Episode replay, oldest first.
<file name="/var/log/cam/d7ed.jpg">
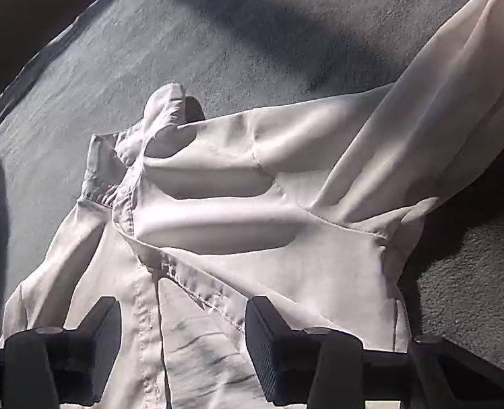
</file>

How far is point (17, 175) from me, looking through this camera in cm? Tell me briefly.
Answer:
71.8 cm from the camera.
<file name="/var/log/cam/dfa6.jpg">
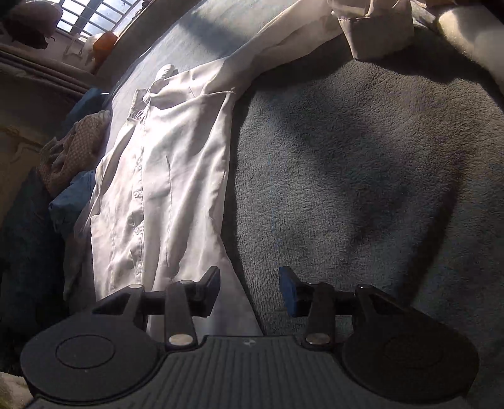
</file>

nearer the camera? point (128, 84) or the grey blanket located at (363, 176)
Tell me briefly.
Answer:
The grey blanket located at (363, 176) is the nearer one.
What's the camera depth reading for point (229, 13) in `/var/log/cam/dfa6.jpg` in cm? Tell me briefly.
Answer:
I'd say 39.2 cm.
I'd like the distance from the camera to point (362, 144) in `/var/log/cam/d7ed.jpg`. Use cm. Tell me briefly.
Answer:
I'd say 31.4 cm.
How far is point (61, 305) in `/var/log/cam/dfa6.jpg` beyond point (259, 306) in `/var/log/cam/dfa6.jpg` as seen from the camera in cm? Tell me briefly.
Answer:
The gap is 42.8 cm.
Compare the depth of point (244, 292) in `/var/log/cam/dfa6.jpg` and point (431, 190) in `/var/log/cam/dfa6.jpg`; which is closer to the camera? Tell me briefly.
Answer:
Point (431, 190) in `/var/log/cam/dfa6.jpg` is the nearer one.
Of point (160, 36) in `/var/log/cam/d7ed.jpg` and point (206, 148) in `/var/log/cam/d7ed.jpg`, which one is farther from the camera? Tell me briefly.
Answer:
That would be point (160, 36) in `/var/log/cam/d7ed.jpg`.
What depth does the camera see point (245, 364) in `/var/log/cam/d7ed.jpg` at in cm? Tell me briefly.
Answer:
The depth is 32.2 cm.
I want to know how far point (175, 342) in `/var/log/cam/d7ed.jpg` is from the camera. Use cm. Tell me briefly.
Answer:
I'd estimate 36.7 cm.
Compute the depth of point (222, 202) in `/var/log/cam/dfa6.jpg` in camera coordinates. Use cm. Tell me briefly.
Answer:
It's about 24.0 cm away.
